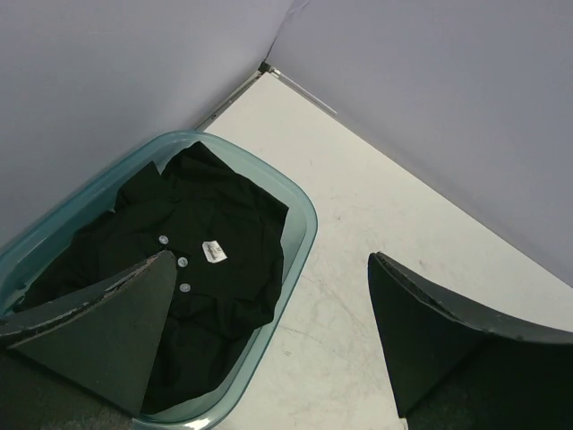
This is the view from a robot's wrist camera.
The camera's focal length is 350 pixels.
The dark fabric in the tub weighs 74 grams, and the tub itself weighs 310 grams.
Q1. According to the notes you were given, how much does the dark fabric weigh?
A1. 74 grams

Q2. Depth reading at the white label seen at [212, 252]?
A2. Roughly 0.441 metres.

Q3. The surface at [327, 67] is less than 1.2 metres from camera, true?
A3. Yes

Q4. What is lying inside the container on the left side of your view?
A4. A black garment with buttons

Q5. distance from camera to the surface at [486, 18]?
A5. The camera is 0.628 metres from the surface at [486, 18].

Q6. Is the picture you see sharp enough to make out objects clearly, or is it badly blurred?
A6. Sharp enough to see clearly

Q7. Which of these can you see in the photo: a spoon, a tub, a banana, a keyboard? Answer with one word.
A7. Tub

